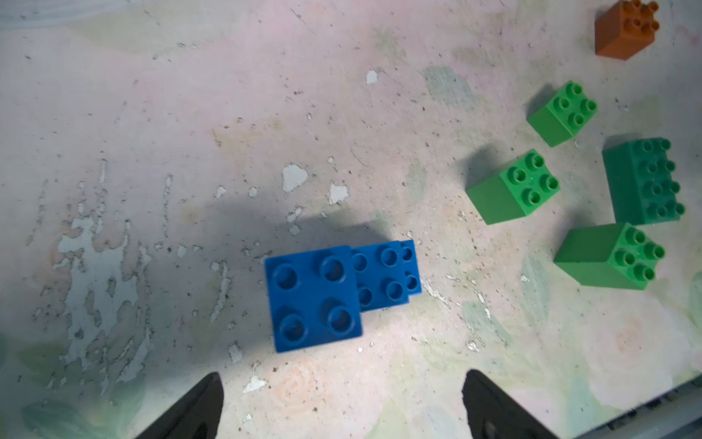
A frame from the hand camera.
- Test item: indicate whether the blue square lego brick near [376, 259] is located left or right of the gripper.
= right
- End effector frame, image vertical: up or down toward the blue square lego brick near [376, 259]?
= up
